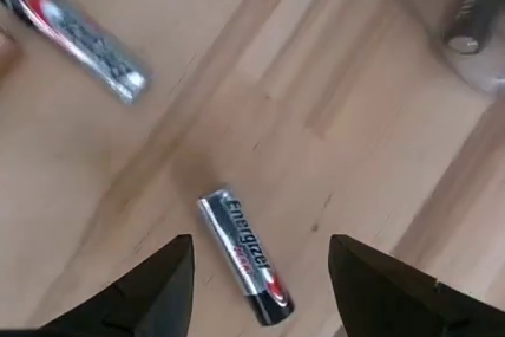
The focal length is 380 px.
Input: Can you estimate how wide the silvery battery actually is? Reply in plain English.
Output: I'd estimate 1.2 centimetres.
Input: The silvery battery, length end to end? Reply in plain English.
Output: It comes to about 5.0 centimetres.
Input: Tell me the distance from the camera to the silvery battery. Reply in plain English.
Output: Maybe 13.0 centimetres.
